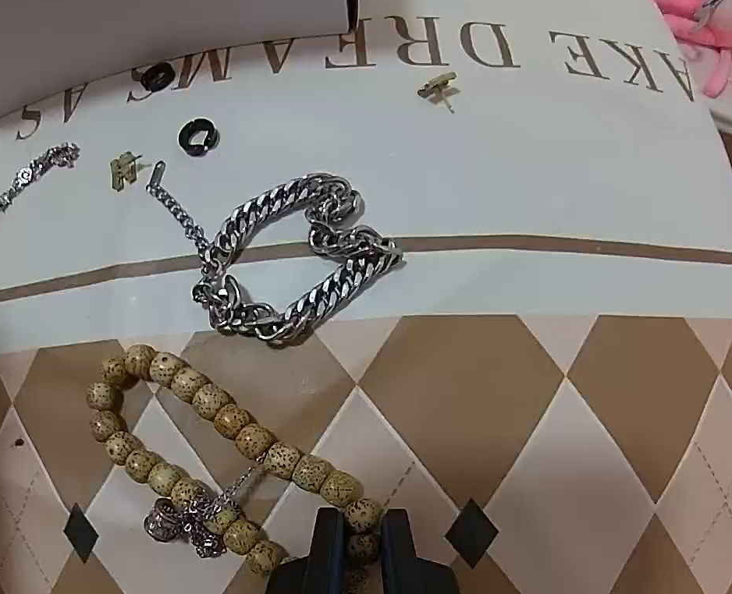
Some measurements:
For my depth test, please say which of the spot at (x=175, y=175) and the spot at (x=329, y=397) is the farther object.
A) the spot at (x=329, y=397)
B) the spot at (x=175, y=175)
B
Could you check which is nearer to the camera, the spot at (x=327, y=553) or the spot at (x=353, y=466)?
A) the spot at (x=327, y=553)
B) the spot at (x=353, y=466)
A
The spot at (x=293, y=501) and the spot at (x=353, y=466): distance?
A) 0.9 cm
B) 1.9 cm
B
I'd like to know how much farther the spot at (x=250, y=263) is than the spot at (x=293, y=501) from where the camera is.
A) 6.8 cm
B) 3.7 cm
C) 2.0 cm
C
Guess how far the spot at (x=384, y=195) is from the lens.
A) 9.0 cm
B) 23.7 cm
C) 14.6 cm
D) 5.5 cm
C
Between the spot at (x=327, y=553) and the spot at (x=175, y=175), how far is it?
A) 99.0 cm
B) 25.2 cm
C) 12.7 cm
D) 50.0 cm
C
